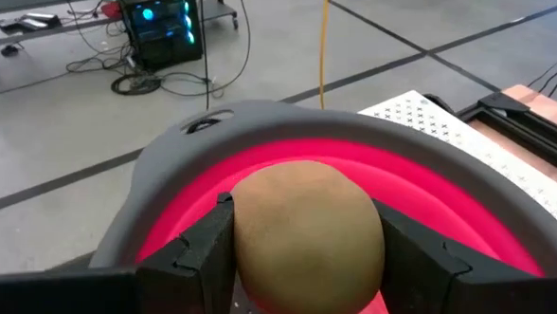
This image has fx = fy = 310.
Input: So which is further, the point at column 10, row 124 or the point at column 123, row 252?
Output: The point at column 10, row 124
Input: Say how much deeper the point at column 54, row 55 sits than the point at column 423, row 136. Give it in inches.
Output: Approximately 85.3in
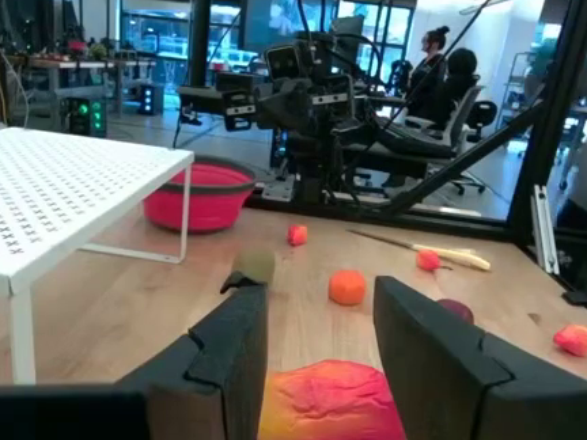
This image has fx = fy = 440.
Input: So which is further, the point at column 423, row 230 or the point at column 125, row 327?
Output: The point at column 423, row 230
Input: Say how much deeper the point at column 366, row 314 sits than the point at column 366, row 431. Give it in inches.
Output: Approximately 8.2in
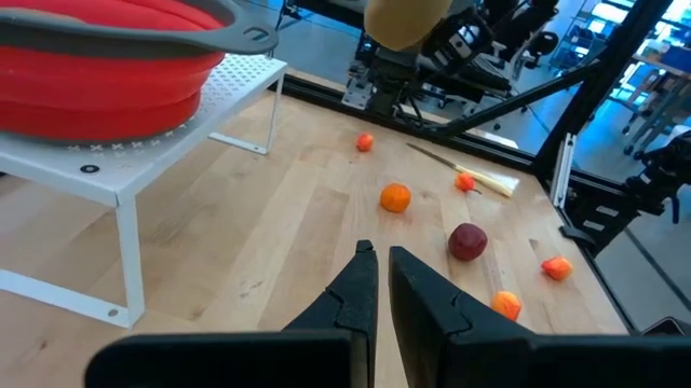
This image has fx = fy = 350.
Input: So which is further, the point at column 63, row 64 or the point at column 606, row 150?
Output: The point at column 606, row 150
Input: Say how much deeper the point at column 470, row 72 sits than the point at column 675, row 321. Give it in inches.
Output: Approximately 24.8in
